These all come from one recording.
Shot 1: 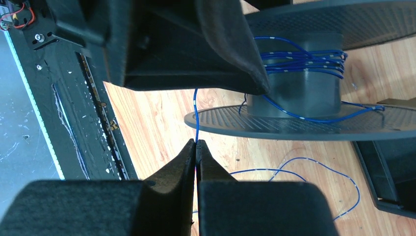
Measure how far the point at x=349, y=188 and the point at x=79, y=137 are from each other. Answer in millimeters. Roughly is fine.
440 mm

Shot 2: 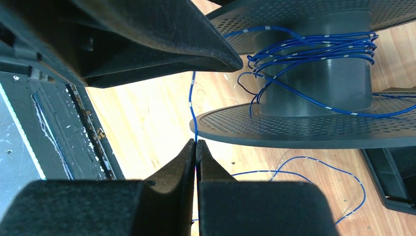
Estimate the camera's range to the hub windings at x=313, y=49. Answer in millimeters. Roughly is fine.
127 mm

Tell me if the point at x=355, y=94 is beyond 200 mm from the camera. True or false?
false

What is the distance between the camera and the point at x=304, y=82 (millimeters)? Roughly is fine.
134 mm

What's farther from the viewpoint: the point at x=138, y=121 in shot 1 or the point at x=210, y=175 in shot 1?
the point at x=138, y=121 in shot 1

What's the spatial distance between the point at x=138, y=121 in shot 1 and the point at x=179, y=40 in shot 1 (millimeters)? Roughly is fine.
292 mm

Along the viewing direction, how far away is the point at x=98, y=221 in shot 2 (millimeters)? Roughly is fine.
30 mm

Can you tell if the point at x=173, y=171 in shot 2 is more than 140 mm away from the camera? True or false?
false

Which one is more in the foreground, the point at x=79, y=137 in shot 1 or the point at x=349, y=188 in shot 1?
the point at x=349, y=188 in shot 1

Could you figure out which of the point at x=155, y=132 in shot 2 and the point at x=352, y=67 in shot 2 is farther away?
the point at x=155, y=132 in shot 2

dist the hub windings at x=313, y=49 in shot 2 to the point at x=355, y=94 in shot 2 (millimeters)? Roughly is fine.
38 mm

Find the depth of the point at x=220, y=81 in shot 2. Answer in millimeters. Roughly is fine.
284 mm

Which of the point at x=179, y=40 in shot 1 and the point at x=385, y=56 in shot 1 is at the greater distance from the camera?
the point at x=385, y=56 in shot 1

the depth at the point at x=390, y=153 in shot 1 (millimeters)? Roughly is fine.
269 mm

